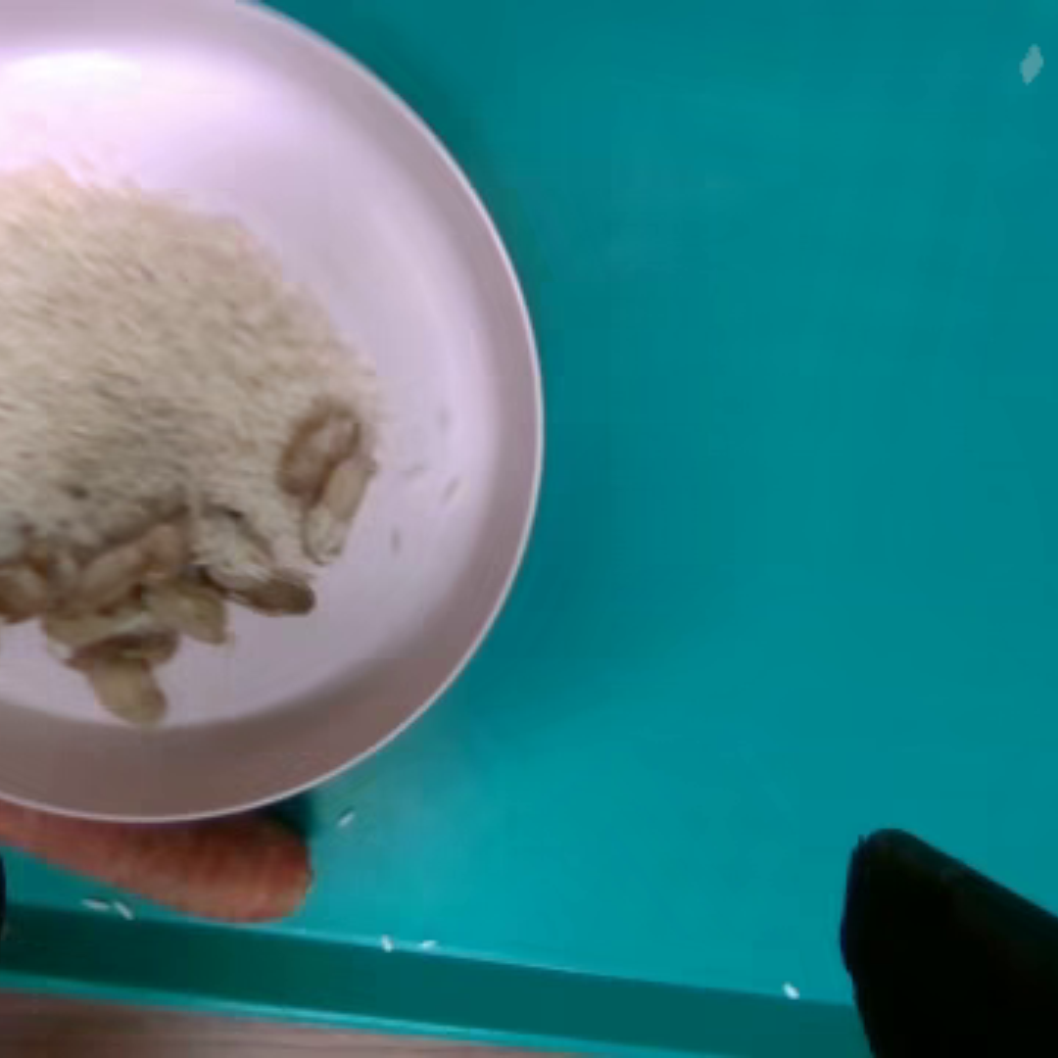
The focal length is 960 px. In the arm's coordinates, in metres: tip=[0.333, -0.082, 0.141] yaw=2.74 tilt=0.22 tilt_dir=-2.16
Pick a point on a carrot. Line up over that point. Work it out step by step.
Carrot: pixel (224, 868)
Spot straight below the gripper: (397, 534)
Error right in the image ≈ -0.042 m
Error up in the image ≈ -0.080 m
Image right, in the arm's axes = (cos(yaw), sin(yaw)) = (cos(2.74), sin(2.74)) = (-0.920, 0.391)
Image up, in the arm's axes = (-sin(yaw), cos(yaw)) = (-0.391, -0.920)
Move = error right × image right + error up × image up = -0.042 × (-0.920, 0.391) + (-0.080) × (-0.391, -0.920) = (0.070, 0.057) m
Target = tip + move = (0.333, -0.082) + (0.070, 0.057) = (0.403, -0.025) m
Length of the move = √(0.070² + 0.057²) = 0.090 m
Lined up already (within 0.02 m)? 0.090 ≥ 0.02, so no
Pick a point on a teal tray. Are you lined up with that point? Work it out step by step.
Teal tray: pixel (941, 589)
Spot straight below the gripper: (397, 534)
Error right in the image ≈ 0.140 m
Error up in the image ≈ -0.015 m
Image right, in the arm's axes = (cos(yaw), sin(yaw)) = (cos(2.74), sin(2.74)) = (-0.920, 0.391)
Image up, in the arm's axes = (-sin(yaw), cos(yaw)) = (-0.391, -0.920)
Move = error right × image right + error up × image up = 0.140 × (-0.920, 0.391) + (-0.015) × (-0.391, -0.920) = (-0.123, 0.069) m
Target = tip + move = (0.333, -0.082) + (-0.123, 0.069) = (0.210, -0.013) m
Length of the move = √((-0.123)² + 0.069²) = 0.141 m
Lined up (within 0.02 m)? 0.141 ≥ 0.02, so no
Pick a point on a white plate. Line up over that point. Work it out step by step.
White plate: pixel (183, 98)
Spot straight below the gripper: (397, 534)
Error right in the image ≈ -0.046 m
Error up in the image ≈ 0.098 m
Image right, in the arm's axes = (cos(yaw), sin(yaw)) = (cos(2.74), sin(2.74)) = (-0.920, 0.391)
Image up, in the arm's axes = (-sin(yaw), cos(yaw)) = (-0.391, -0.920)
Move = error right × image right + error up × image up = -0.046 × (-0.920, 0.391) + 0.098 × (-0.391, -0.920) = (0.004, -0.108) m
Target = tip + move = (0.333, -0.082) + (0.004, -0.108) = (0.337, -0.190) m
Length of the move = √(0.004² + (-0.108)²) = 0.108 m
Lined up already (within 0.02 m)? 0.108 ≥ 0.02, so no
